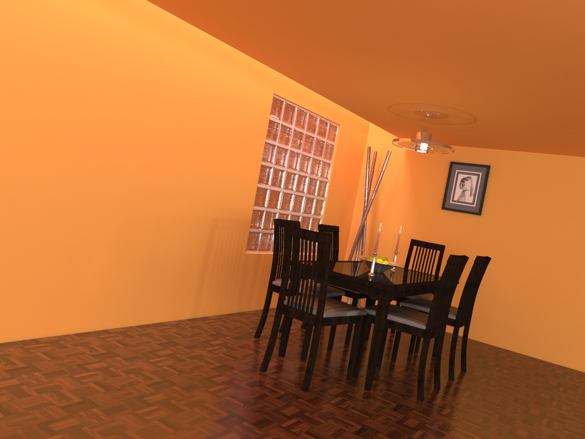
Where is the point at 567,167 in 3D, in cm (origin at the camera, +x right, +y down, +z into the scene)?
(229, -43, 422)

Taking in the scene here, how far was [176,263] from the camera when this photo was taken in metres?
3.33

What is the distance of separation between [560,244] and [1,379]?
406 centimetres

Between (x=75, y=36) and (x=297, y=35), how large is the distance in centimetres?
110

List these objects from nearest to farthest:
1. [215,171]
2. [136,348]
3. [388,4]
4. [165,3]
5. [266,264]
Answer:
[388,4] < [165,3] < [136,348] < [215,171] < [266,264]

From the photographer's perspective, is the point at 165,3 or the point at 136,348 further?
the point at 136,348

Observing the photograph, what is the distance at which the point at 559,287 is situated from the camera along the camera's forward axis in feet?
13.8

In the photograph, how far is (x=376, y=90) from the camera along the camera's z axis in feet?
10.5

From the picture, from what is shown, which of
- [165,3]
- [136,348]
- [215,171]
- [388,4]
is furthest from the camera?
[215,171]

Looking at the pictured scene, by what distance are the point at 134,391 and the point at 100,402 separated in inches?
7.0

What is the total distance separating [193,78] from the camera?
3.19 meters

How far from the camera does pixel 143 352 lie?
2.68 metres

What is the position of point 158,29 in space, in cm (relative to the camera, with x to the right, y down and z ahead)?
(-77, -109, 291)

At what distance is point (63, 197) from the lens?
102 inches

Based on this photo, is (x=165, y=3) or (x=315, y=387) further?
(x=315, y=387)

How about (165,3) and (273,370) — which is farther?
(273,370)

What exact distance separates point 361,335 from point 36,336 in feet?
5.72

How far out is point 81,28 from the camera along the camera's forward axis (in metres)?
2.53

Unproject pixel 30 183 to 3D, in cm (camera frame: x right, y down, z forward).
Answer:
(-127, -18, 245)

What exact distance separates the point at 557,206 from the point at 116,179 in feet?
11.5

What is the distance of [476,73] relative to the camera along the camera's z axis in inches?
98.9

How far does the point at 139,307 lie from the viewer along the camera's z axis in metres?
3.13

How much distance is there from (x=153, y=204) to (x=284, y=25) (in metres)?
1.37
